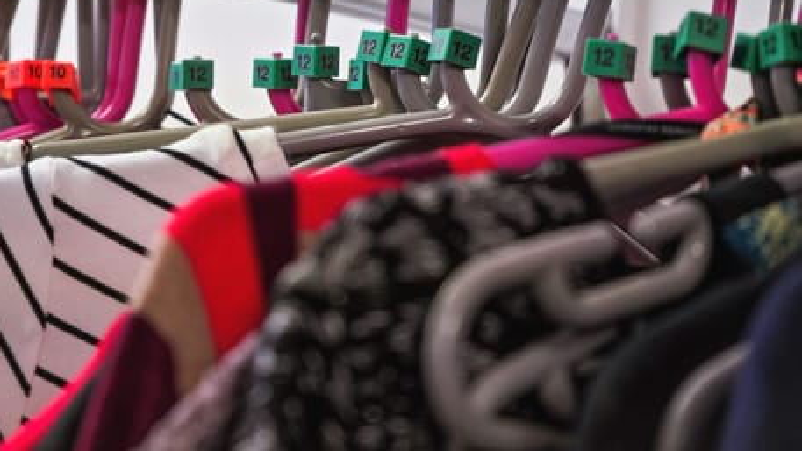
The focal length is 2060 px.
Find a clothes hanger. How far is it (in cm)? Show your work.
Position in the image: (423, 125)
Endpoints: (34, 151), (602, 25)
Size in the image = √((602 − 34)² + (151 − 25)²) = 582 px
Real size ≈ 26.7 cm
Distance from the camera = focal length × real size ÷ size in the image = 2060 × 26.7 ÷ 582 = 94.5 cm
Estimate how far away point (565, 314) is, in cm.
60.6
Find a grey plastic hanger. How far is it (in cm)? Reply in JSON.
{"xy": [465, 100], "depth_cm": 91.9}
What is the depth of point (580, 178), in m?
0.647
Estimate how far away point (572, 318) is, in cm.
60.7
